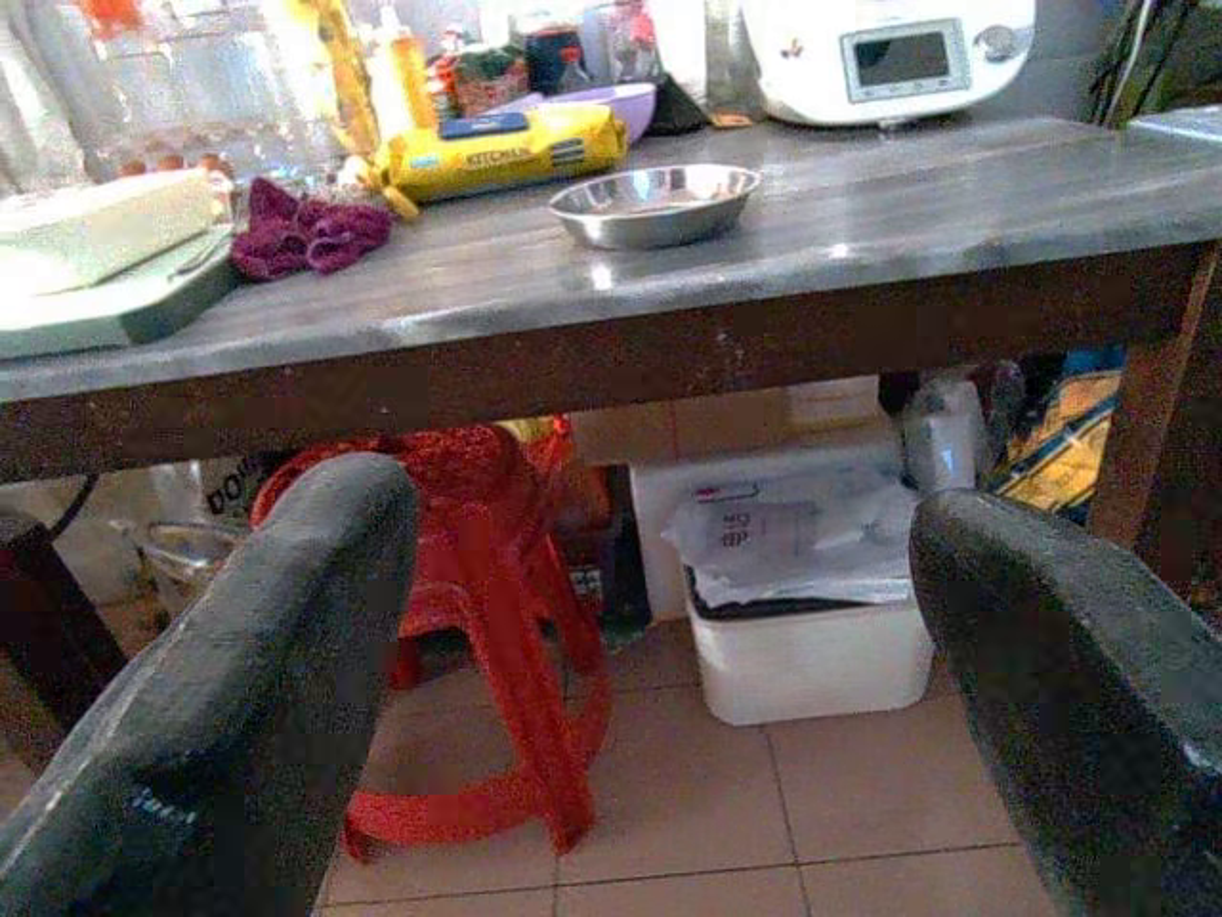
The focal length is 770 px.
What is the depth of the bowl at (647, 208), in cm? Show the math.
Actual size: about 12.7 cm
Edge pixels: (561, 219), (749, 196)
Size in pixels = sqrt((749 - 561)^2 + (219 - 196)^2) = 189 px
Depth = focal length * actual size / size in pixels = 770 * 12.7 / 189 = 51.7 cm
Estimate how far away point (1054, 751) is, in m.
0.07
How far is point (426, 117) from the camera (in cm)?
85.8
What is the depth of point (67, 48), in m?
0.94
